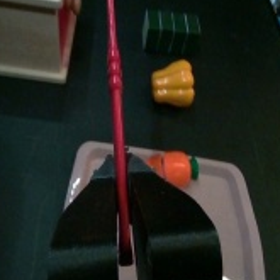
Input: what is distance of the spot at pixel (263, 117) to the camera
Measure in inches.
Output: 16.6 in
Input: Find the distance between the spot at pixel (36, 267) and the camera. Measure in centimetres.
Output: 26.8 cm
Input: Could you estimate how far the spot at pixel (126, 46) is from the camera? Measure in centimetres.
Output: 43.7 cm
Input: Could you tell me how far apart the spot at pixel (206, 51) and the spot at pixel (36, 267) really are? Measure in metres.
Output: 0.364 m
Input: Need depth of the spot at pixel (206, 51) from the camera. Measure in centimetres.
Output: 46.5 cm
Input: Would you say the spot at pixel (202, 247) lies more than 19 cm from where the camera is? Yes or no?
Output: no
